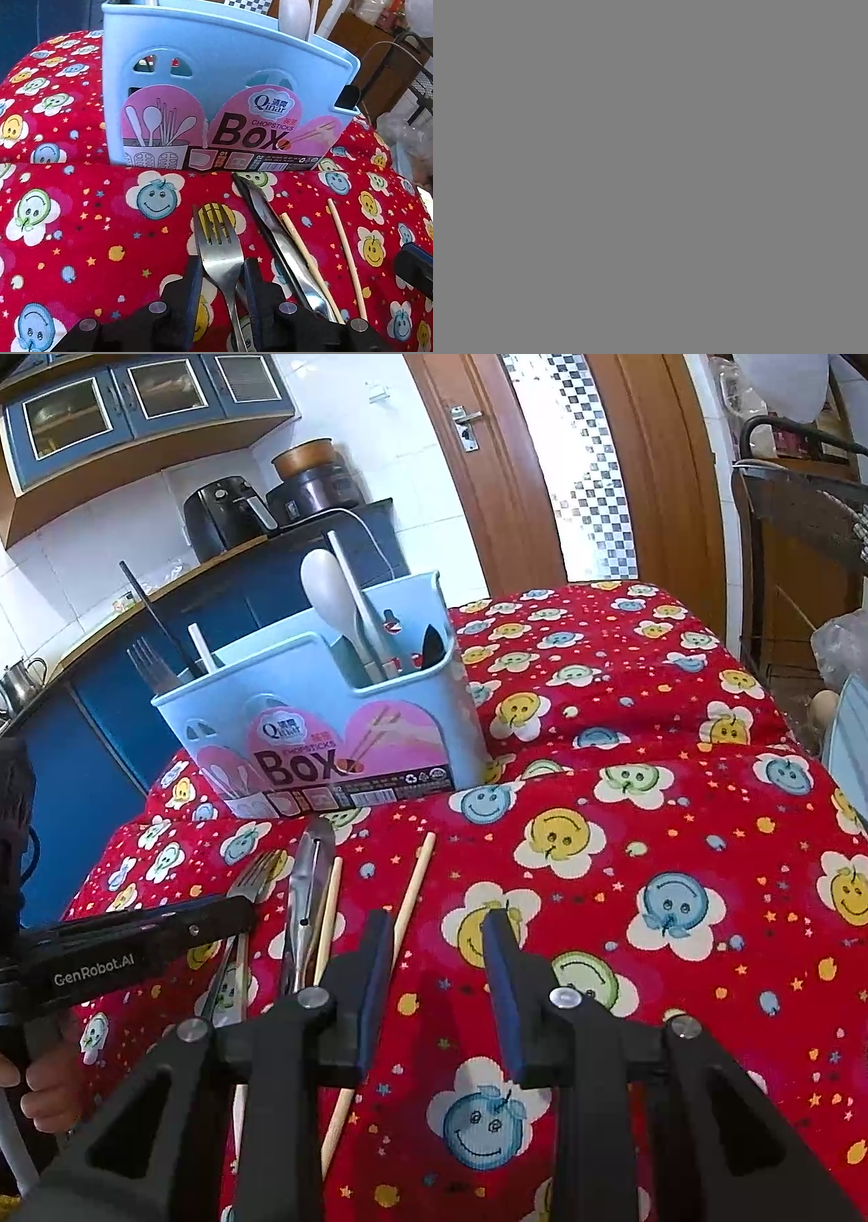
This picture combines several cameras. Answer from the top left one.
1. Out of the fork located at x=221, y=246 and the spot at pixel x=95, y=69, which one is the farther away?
the spot at pixel x=95, y=69
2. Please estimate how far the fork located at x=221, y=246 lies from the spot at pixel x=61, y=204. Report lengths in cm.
about 10.3 cm
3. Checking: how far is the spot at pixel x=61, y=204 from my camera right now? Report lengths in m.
about 0.123 m
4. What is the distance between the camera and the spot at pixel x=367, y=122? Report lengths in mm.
about 338 mm
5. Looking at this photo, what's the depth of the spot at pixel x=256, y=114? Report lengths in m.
about 0.139 m
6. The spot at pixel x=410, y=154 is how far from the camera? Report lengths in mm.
about 410 mm
